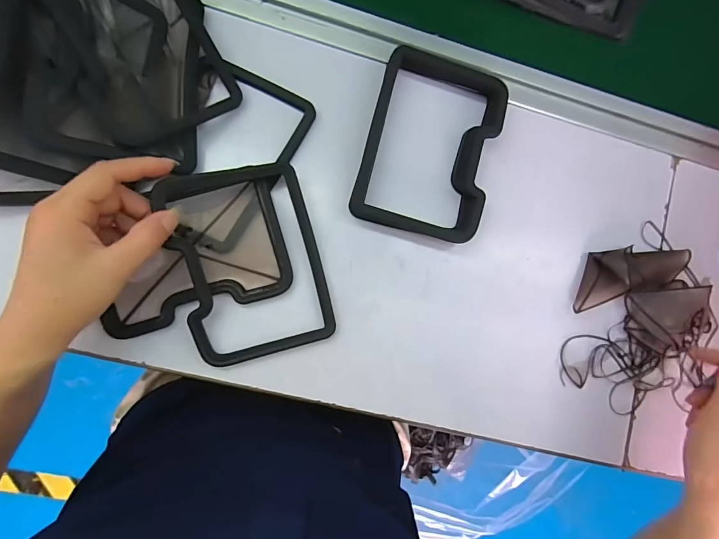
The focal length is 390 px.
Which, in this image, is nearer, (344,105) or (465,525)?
(344,105)

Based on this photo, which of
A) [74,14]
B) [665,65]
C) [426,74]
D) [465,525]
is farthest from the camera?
[665,65]

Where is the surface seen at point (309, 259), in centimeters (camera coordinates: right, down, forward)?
(-4.1, -0.8, 32.4)

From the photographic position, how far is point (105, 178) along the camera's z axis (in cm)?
25.1

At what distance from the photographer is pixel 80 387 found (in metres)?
1.039

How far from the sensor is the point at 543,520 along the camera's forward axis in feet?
3.548

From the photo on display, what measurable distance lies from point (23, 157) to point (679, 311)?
524mm

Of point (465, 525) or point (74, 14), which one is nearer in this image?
point (74, 14)

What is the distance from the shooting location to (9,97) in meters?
0.250

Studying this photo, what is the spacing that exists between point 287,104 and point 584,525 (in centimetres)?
129.0

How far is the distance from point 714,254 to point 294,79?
1.411 feet

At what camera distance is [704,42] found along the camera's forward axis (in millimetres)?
676

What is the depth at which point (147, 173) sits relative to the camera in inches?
10.64

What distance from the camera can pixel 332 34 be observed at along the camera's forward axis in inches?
13.67

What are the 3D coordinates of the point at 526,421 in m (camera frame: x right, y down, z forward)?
(0.149, 0.135, 0.341)

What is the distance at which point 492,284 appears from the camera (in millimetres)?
345

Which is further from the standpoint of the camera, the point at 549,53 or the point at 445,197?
the point at 549,53

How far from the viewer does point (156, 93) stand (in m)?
0.303

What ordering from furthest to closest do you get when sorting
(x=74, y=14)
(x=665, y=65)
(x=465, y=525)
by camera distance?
(x=665, y=65)
(x=465, y=525)
(x=74, y=14)

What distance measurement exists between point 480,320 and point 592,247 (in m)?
0.128

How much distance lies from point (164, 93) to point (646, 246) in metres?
0.439

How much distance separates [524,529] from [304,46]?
1.308m

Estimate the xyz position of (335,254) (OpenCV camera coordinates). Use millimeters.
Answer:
(-20, -12, 327)
